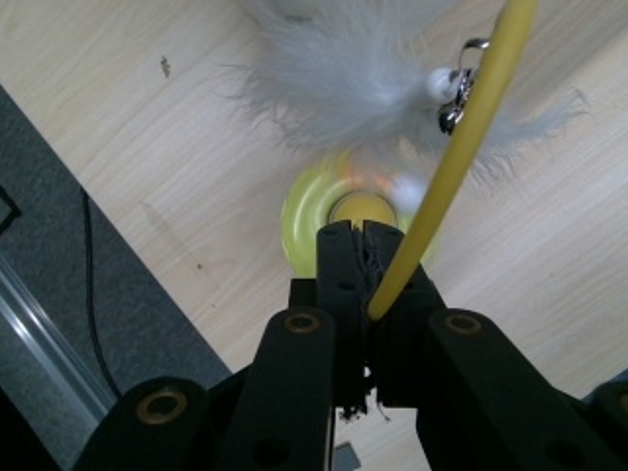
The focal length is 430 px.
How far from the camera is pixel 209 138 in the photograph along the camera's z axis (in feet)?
1.04

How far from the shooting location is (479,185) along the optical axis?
296 mm

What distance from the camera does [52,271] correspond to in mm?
1053

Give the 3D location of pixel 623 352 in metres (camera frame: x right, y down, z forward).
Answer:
(0.216, 0.081, 0.292)

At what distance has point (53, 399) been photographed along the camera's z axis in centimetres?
108.5

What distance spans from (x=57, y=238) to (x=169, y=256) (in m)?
0.88

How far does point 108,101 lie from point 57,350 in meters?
0.98

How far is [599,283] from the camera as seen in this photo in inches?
11.43

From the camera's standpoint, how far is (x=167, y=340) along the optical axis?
1.03 m

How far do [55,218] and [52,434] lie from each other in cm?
56.0

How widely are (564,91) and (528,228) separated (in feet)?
0.31

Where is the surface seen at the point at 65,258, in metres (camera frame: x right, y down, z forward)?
(-0.610, 0.055, 1.044)

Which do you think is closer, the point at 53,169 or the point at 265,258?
the point at 265,258

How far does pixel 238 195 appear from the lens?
317 mm

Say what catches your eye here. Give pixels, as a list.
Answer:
- small bell (448,120)
- thin yellow wand (454,159)

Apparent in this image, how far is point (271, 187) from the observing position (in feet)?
1.03

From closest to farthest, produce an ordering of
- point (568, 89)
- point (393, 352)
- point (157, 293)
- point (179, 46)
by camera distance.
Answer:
1. point (393, 352)
2. point (568, 89)
3. point (179, 46)
4. point (157, 293)

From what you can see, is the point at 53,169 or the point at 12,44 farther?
the point at 53,169
